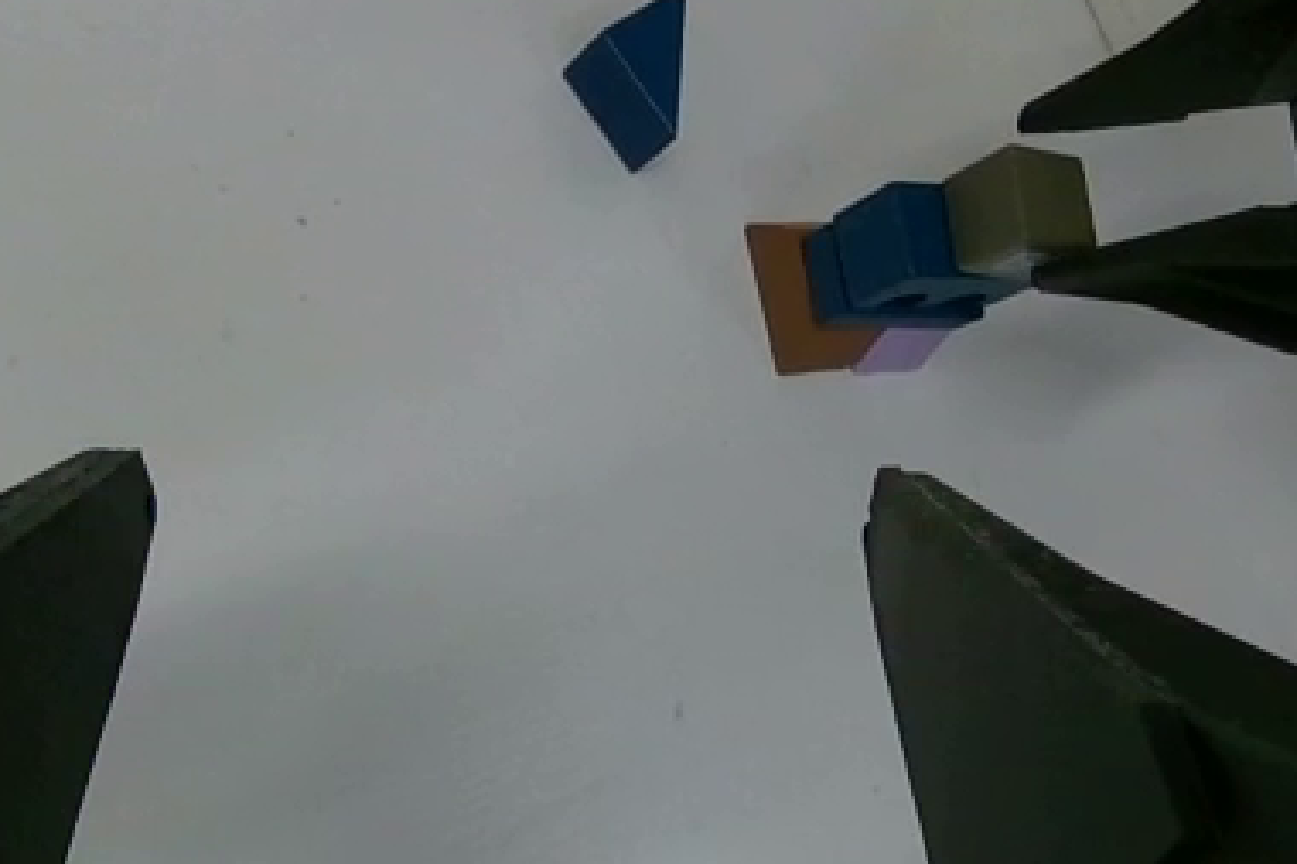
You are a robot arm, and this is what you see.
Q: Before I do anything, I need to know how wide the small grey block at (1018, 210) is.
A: ~1.5 inches
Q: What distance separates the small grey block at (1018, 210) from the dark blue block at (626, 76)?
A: ~4.8 inches
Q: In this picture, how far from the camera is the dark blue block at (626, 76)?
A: ~16.3 inches
